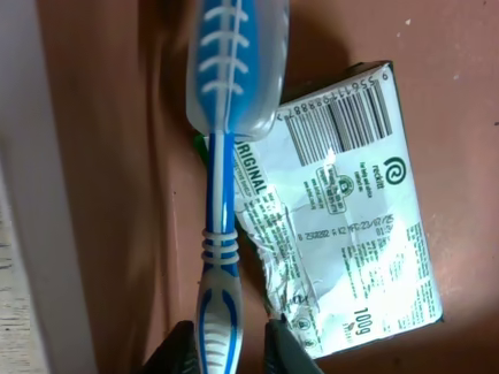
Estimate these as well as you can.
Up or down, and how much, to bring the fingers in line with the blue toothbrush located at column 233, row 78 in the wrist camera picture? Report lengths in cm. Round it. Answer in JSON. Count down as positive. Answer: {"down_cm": -6}
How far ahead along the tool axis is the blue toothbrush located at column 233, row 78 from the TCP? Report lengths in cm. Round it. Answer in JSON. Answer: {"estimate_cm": 2}
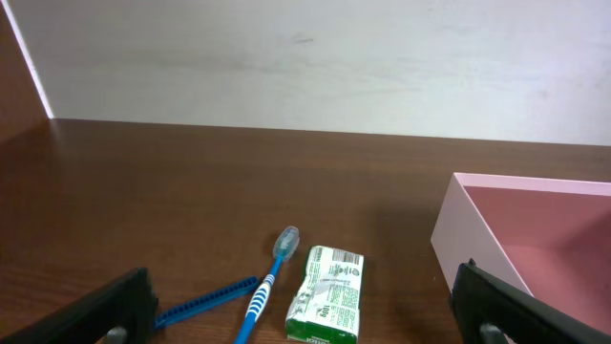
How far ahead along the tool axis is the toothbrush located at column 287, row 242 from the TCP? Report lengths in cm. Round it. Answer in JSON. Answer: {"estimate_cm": 19}
